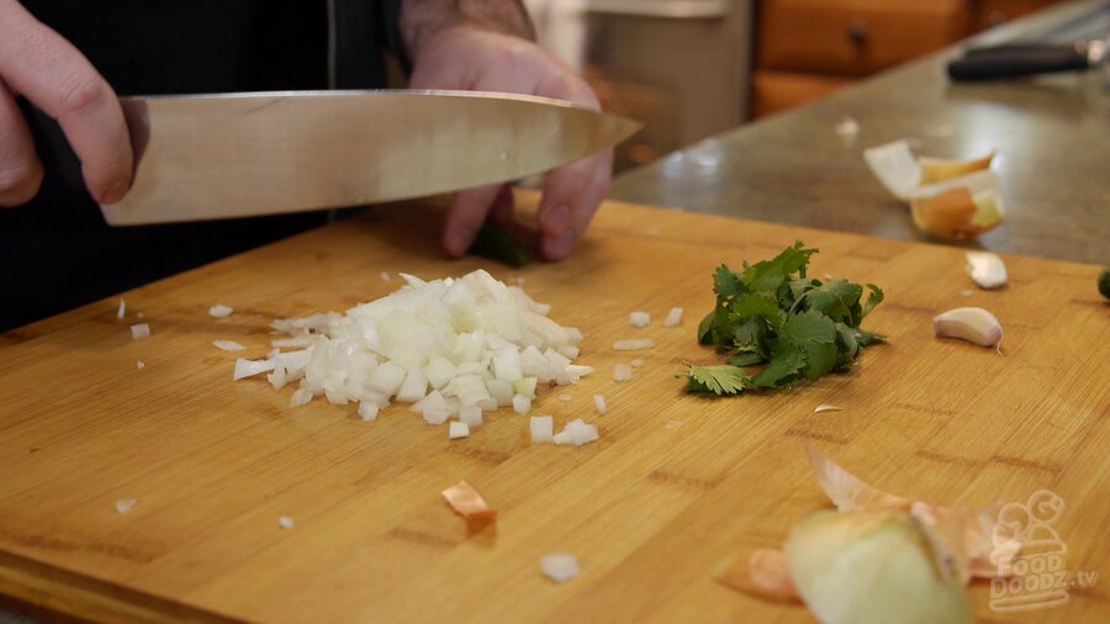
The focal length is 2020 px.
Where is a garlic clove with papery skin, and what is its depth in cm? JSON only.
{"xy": [968, 326], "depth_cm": 76.0}
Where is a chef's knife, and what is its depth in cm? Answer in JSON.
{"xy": [332, 149], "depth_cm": 83.4}
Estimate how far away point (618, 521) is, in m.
0.628
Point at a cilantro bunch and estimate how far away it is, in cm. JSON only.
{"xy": [781, 324], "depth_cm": 73.0}
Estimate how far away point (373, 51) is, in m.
1.017
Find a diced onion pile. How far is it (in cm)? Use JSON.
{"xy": [427, 352], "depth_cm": 72.1}
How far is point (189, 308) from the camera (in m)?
0.809
